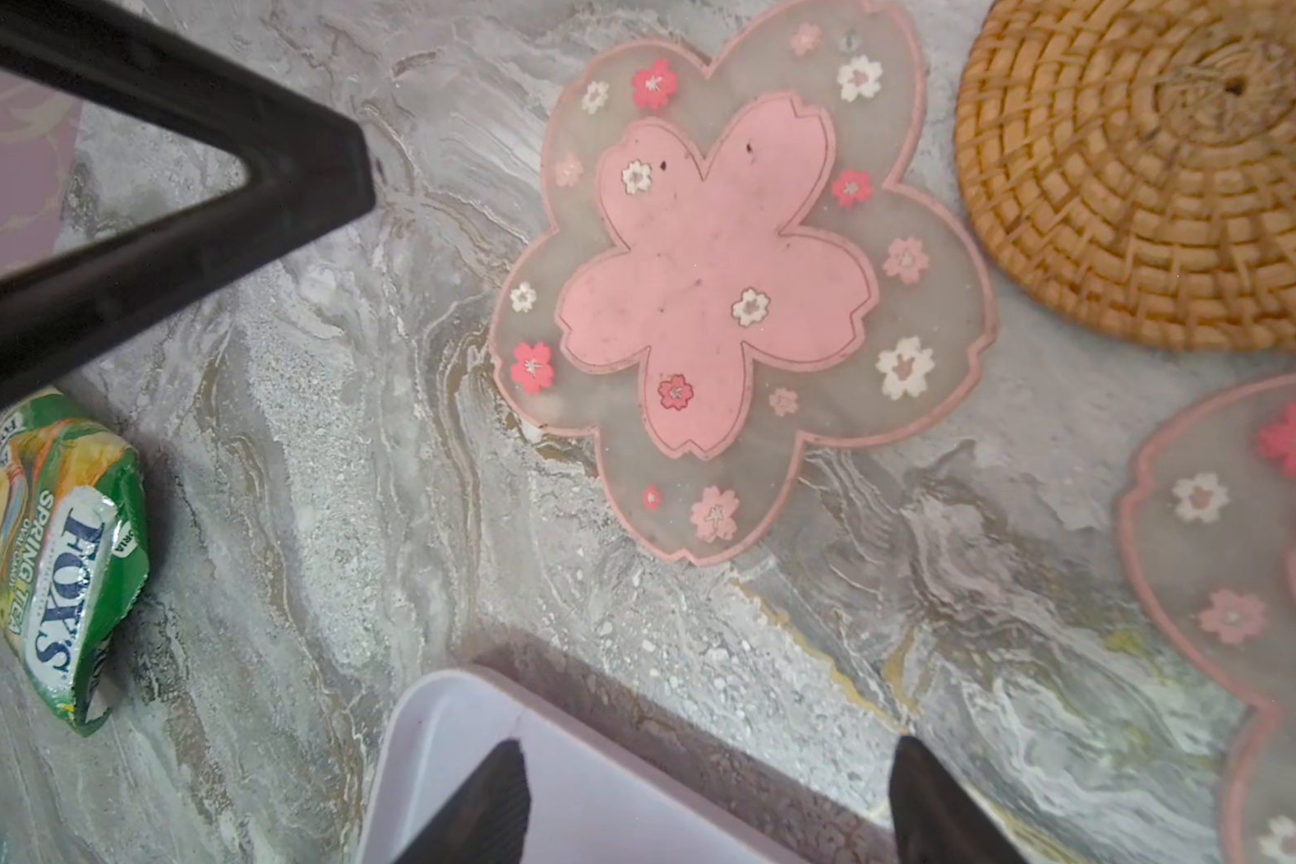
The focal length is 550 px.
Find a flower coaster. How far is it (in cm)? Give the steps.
Position in the image: (745, 303)
Endpoints: (494, 356), (955, 218)
Apparent size = √((955 - 494)² + (356 - 218)²) = 481 px
True size ≈ 14.8 cm
Depth = focal length × true size / apparent size = 550 × 14.8 / 481 = 16.9 cm
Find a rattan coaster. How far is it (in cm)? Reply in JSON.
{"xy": [1222, 139], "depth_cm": 11.7}
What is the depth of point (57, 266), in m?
0.077
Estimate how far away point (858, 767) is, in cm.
14.4
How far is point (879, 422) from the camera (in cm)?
14.5
